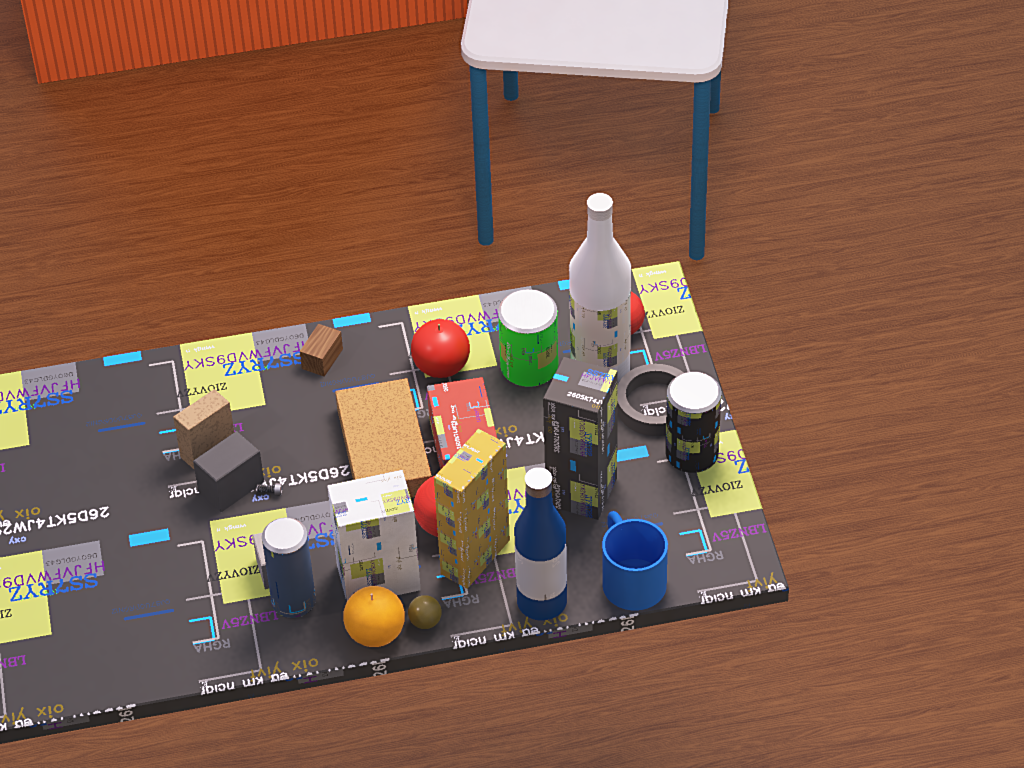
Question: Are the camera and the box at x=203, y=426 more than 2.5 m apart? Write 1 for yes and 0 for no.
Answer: 1

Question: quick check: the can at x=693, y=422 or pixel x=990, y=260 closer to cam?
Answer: The can at x=693, y=422.

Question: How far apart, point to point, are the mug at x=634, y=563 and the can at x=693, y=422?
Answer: 0.18 m.

